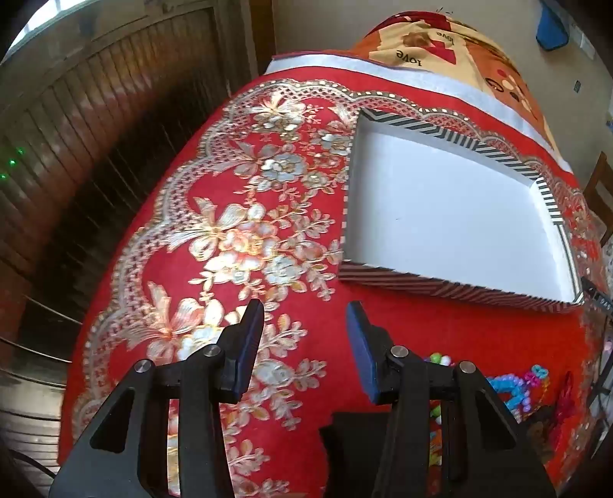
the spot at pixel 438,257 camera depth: 19.8 centimeters
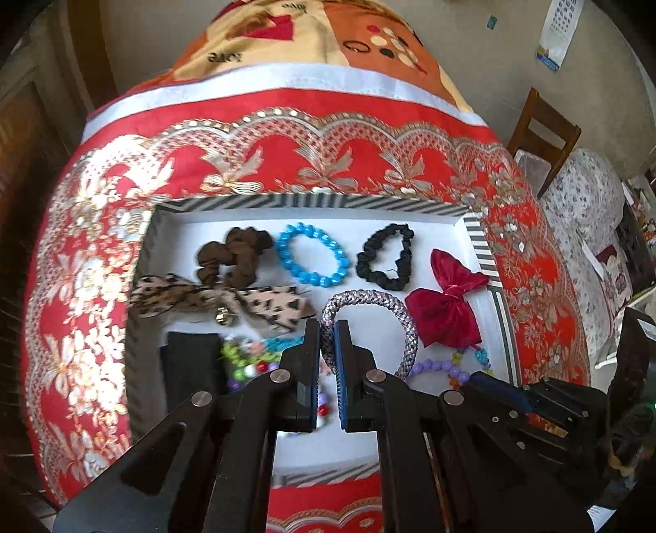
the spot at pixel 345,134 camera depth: 28.4 centimeters
